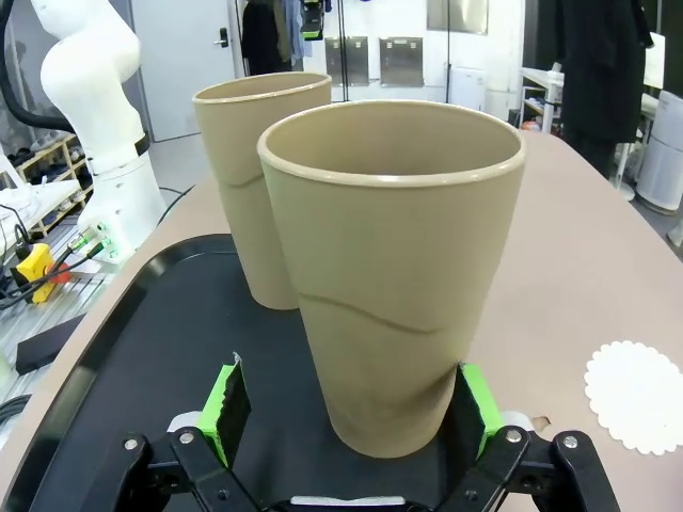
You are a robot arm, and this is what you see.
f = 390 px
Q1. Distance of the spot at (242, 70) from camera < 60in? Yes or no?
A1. No

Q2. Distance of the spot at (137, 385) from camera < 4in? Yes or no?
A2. No

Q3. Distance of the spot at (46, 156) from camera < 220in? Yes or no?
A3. Yes

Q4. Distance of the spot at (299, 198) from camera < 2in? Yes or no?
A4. No

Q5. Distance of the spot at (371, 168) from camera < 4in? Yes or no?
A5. No

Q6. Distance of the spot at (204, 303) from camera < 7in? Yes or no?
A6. No

